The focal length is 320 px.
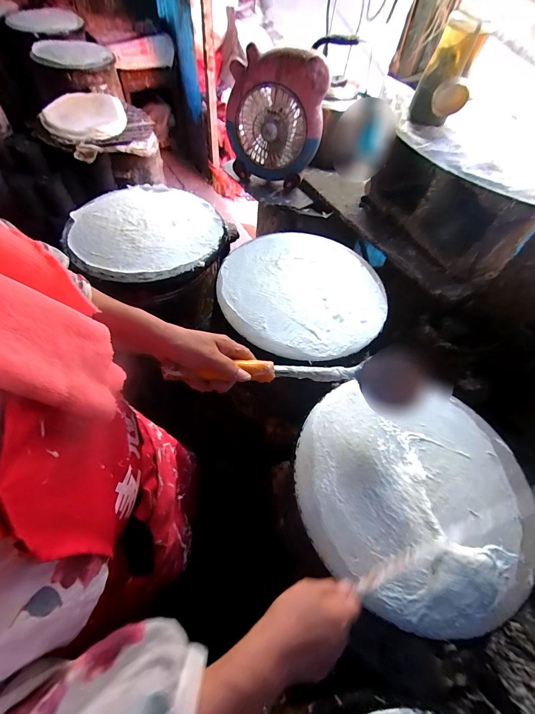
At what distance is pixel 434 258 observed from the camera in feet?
2.634

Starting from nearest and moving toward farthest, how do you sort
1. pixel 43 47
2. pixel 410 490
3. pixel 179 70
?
pixel 410 490
pixel 43 47
pixel 179 70

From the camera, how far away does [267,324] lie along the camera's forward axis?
647 millimetres

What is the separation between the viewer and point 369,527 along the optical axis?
45.7 cm

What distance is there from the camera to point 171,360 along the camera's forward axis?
389mm

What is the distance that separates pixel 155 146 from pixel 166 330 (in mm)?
1589

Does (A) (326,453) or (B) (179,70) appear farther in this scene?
(B) (179,70)

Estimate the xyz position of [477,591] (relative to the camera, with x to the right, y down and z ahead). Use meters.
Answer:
(0.275, 0.307, 0.417)

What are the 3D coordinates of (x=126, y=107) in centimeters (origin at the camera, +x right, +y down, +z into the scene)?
(-70.4, -124.2, 158.5)

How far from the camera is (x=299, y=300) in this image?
67.9 cm

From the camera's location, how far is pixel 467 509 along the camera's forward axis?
1.563 feet

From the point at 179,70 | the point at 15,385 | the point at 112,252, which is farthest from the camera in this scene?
the point at 179,70

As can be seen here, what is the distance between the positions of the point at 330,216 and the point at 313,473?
72.0 cm

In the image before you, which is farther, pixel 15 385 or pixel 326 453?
pixel 326 453

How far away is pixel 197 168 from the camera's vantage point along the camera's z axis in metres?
2.474

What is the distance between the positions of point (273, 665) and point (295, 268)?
2.190 feet

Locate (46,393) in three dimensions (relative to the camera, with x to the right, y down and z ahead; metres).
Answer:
(-0.146, 0.024, 0.211)

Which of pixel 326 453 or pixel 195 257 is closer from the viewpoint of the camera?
pixel 326 453

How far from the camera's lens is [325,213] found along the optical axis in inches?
35.81

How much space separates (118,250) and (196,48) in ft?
6.163

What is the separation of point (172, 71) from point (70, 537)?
2762 mm

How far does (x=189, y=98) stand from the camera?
2.120 meters

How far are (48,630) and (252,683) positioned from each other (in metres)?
0.182
